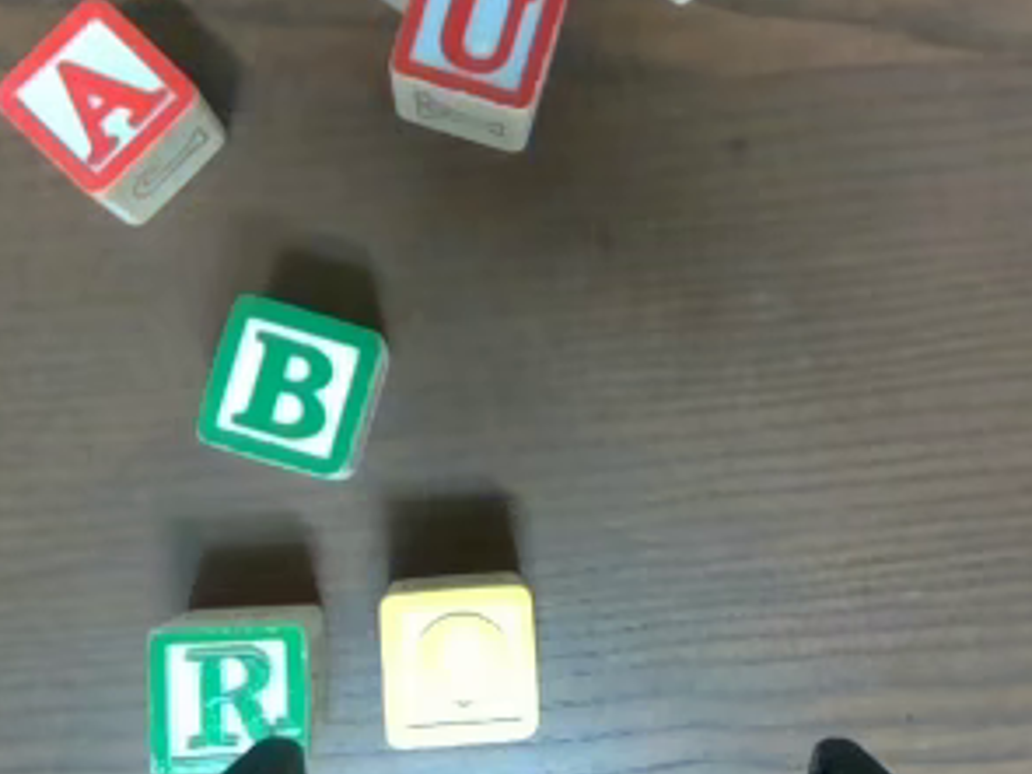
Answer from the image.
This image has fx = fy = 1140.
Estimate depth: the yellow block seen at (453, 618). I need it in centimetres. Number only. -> 22.1
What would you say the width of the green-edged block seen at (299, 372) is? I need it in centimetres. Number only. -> 3.2
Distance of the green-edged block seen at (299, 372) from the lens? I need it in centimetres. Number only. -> 22.2
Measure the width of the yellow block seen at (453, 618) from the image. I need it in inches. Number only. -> 1.2
